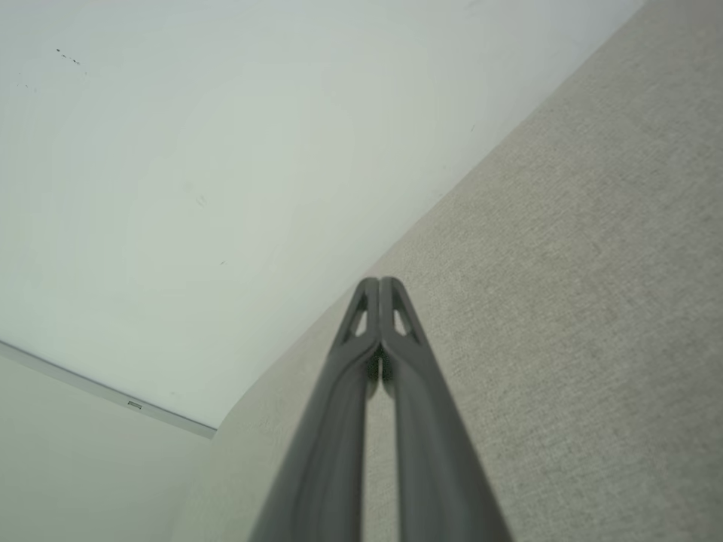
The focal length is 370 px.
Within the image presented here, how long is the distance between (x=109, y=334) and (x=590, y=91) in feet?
3.356

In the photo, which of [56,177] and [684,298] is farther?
[56,177]

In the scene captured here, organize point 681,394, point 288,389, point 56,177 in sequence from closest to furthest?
point 681,394
point 288,389
point 56,177

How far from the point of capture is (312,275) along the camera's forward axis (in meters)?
0.724

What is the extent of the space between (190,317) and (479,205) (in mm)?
705

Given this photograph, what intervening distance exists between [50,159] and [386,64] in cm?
57.8

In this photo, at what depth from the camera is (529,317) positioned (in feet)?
0.703

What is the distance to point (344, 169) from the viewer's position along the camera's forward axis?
23.33 inches

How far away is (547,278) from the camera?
21.9 cm

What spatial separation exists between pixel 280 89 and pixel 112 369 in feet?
2.793

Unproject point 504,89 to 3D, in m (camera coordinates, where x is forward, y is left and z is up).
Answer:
(0.503, -0.202, 0.258)

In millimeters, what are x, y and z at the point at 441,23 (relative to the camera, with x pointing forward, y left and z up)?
(466, -105, 325)

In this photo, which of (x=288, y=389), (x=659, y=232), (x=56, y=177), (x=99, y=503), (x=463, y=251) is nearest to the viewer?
(x=659, y=232)

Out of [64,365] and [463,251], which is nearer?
[463,251]

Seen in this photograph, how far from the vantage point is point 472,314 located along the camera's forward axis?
0.259 metres

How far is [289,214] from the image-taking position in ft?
2.124

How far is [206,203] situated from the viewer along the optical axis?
2.120ft

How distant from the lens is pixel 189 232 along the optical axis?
0.686m

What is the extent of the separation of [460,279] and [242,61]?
44.4cm

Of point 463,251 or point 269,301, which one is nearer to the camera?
point 463,251

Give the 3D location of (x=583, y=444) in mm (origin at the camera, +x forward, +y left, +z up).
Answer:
(156, -97, -76)

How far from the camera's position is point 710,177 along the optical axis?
167 millimetres

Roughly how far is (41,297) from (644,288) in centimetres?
105.7
